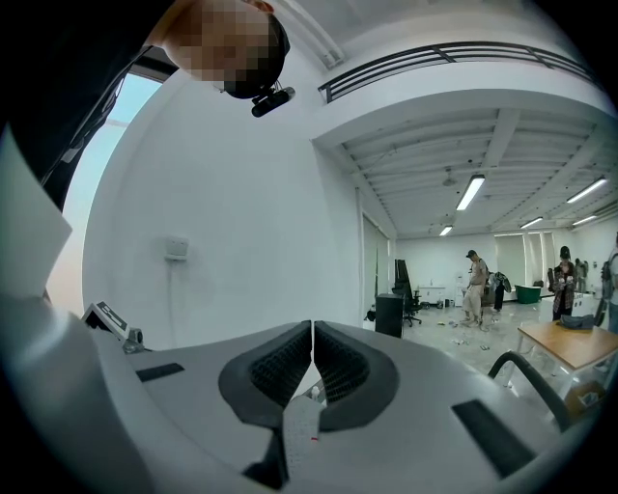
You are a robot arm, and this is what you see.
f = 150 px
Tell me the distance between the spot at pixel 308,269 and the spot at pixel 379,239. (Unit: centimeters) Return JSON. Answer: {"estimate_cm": 336.5}
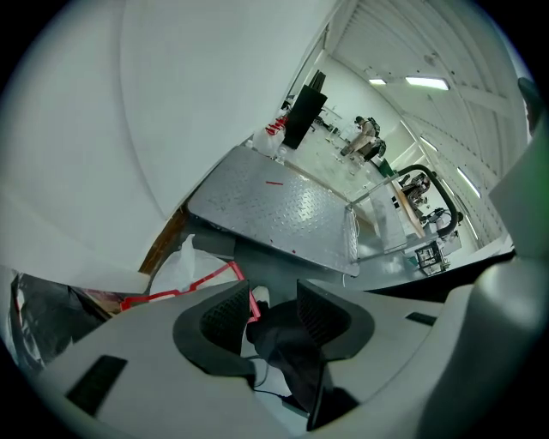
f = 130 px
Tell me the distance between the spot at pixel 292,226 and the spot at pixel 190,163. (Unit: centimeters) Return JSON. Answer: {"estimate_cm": 59.4}
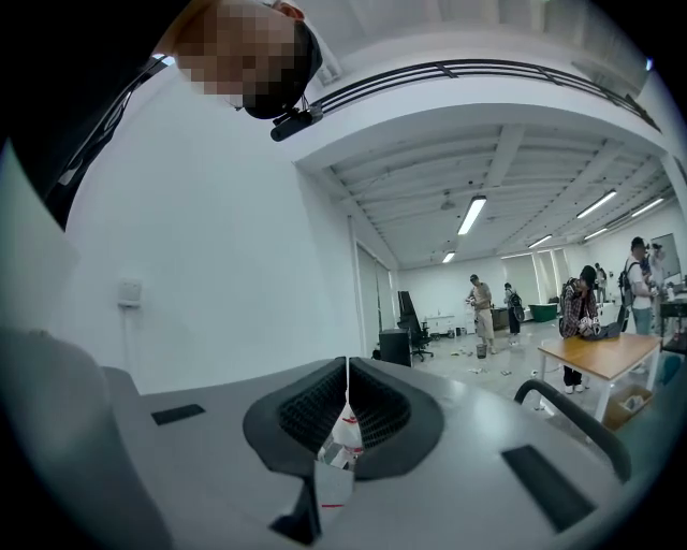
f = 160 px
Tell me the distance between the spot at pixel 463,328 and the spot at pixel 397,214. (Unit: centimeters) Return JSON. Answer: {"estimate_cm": 426.1}
